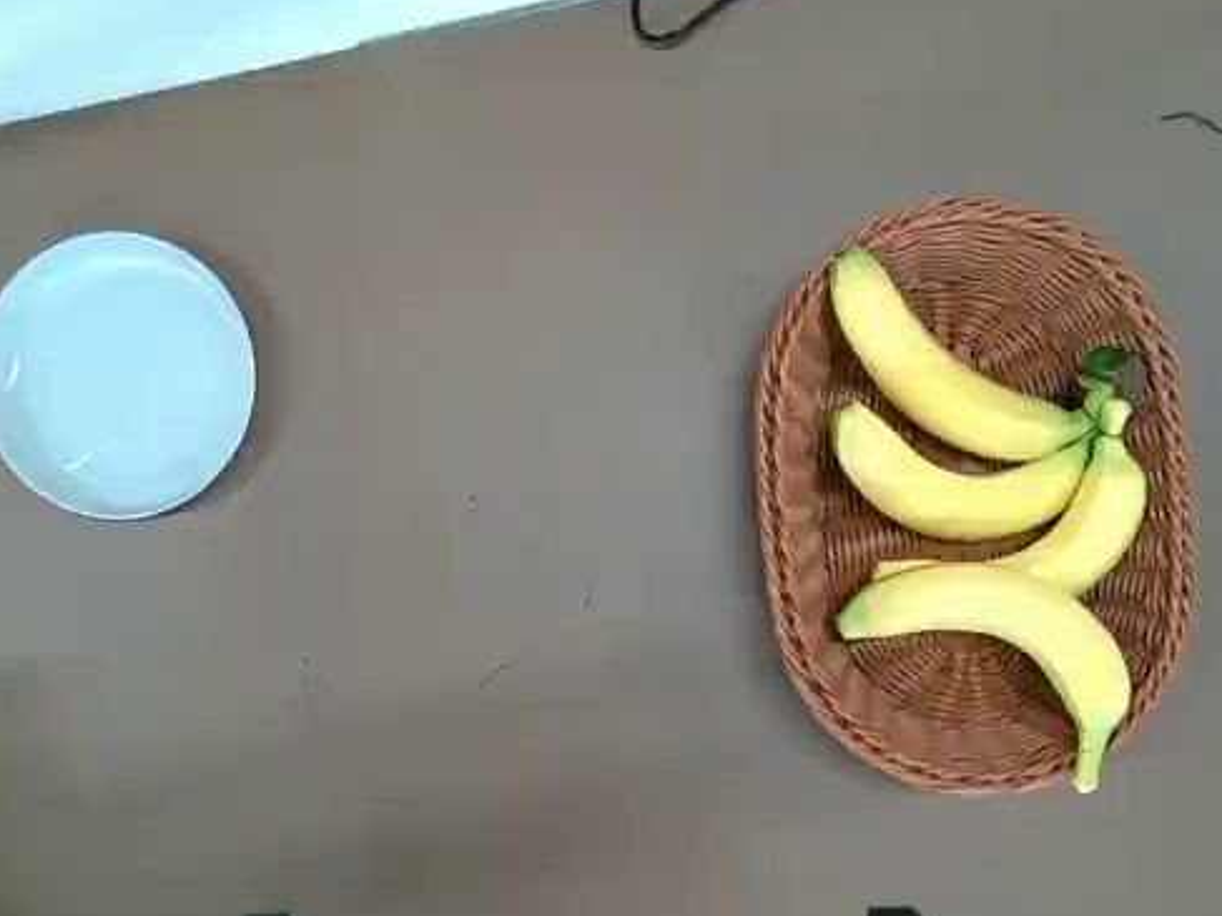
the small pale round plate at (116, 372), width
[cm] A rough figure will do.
About 19 cm
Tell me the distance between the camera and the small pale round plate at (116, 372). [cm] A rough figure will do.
About 64 cm
